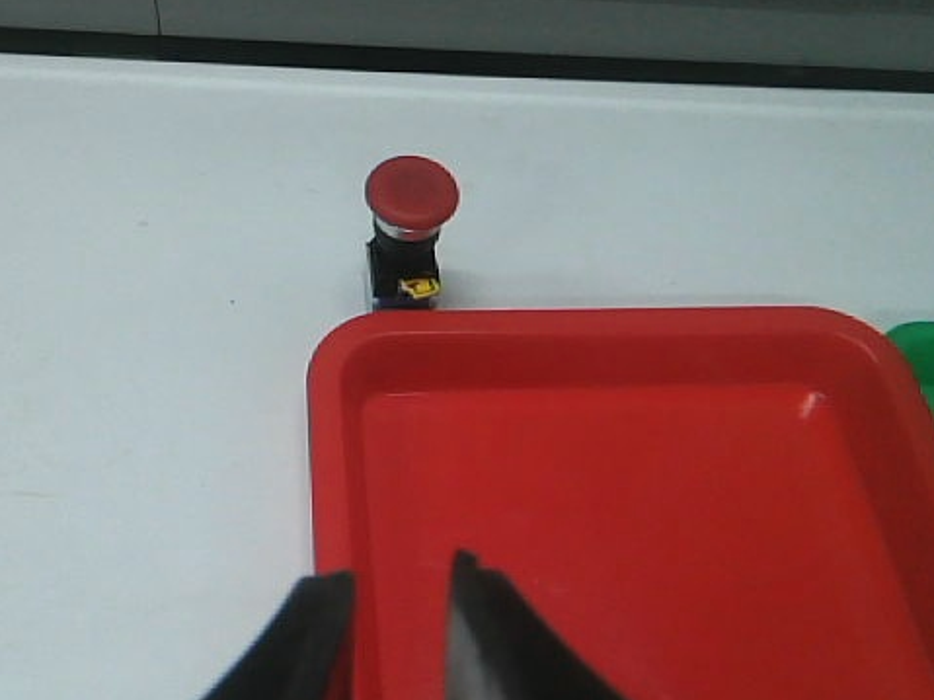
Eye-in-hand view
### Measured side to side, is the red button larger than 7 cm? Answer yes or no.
No.

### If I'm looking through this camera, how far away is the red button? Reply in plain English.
The camera is 38.7 cm from the red button.

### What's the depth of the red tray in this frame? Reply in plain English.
Depth: 41.2 cm.

